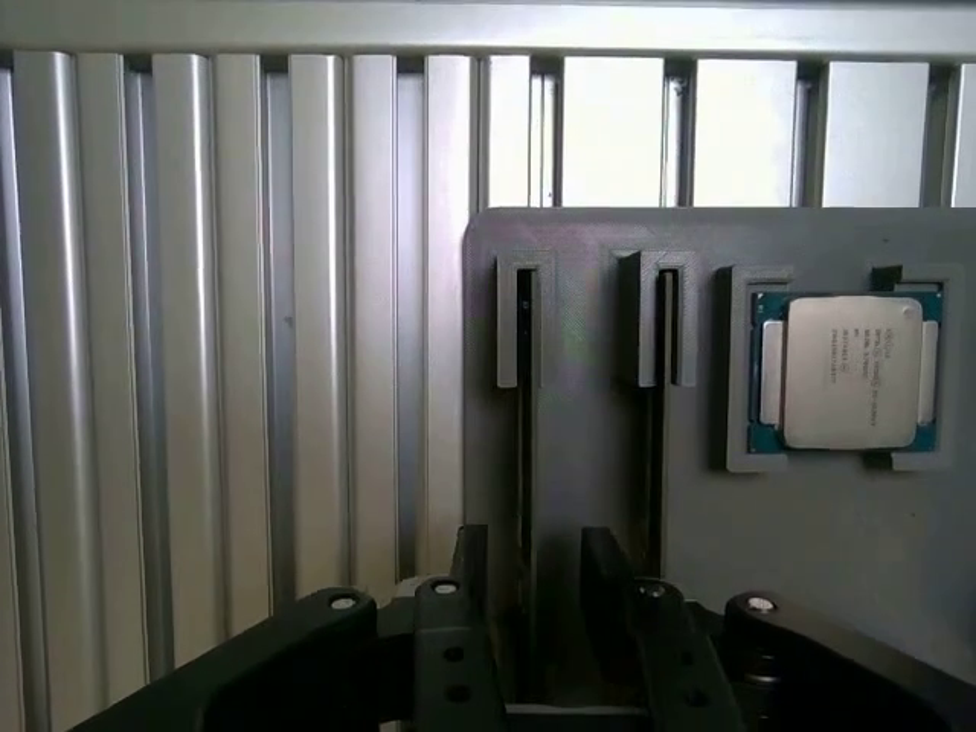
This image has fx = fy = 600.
As the crow flies, the ribbed metal table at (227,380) to the processor chip at (851,371) is 182 mm.
The vector from the grey holder at (578,380) to the ram at (523,458) has a length of 28 mm.
The breadth of the processor chip is about 39 mm.
